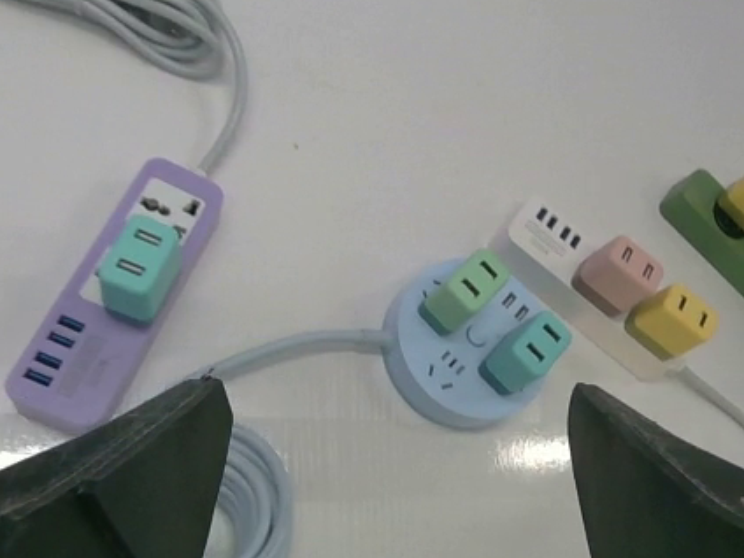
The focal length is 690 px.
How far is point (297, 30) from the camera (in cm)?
50.2
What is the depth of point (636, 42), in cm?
64.1
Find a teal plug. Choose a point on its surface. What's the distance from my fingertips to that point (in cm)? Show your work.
Where the fingertips would meet: at (397, 392), depth ≈ 15.0 cm
Teal plug: at (139, 274), depth ≈ 32.3 cm
Ahead = object depth − fingertip depth = 32.3 − 15.0 = 17.3 cm
Right of the fingertips ≈ -12.7 cm
Down from the fingertips ≈ -3.6 cm
Distance = √(ahead² + right² + down²) = √(17.3² + (-12.7)² + (-3.6)²) = 21.8 cm
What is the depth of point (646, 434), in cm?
10.7
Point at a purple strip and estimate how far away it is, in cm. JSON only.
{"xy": [69, 369], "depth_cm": 34.1}
